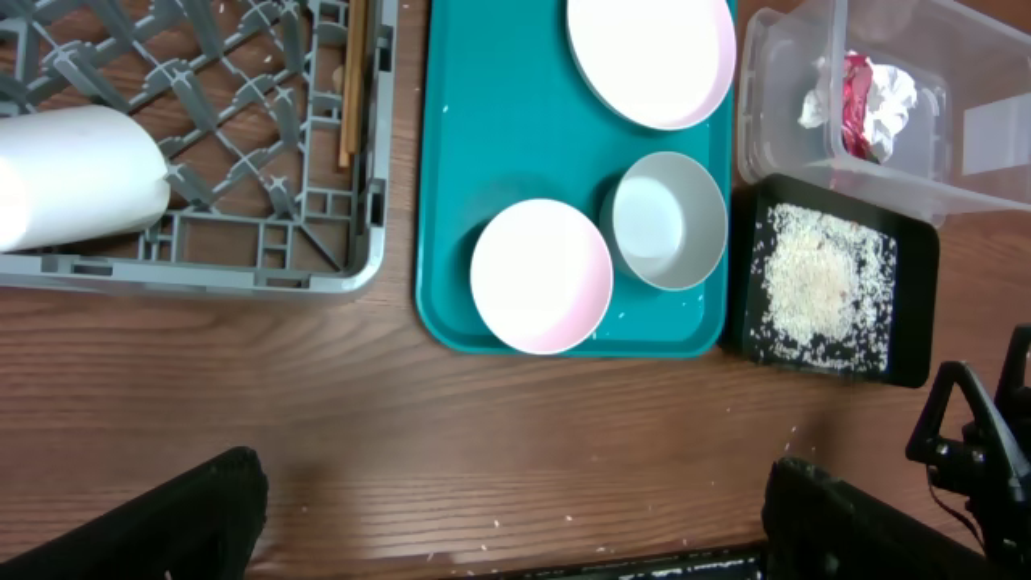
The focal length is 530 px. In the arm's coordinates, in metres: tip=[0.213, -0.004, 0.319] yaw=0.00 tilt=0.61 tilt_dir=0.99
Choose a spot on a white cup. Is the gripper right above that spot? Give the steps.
White cup: pixel (73, 179)
Going straight down, the gripper lands at: (360, 350)
Gap right in the image ≈ -0.151 m
Gap up in the image ≈ 0.094 m
Image right, in the arm's axes = (cos(yaw), sin(yaw)) = (cos(0.00), sin(0.00)) = (1.000, 0.000)
Image up, in the arm's axes = (-sin(yaw), cos(yaw)) = (0.000, 1.000)
Move = gap right × image right + gap up × image up = -0.151 × (1.000, 0.000) + 0.094 × (0.000, 1.000) = (-0.151, 0.094) m
New position = tip + move = (0.213, -0.004) + (-0.151, 0.094) = (0.062, 0.090) m
Distance to move = √((-0.151)² + 0.094²) = 0.178 m
Lined up (within 0.02 m)? 0.178 ≥ 0.02, so no
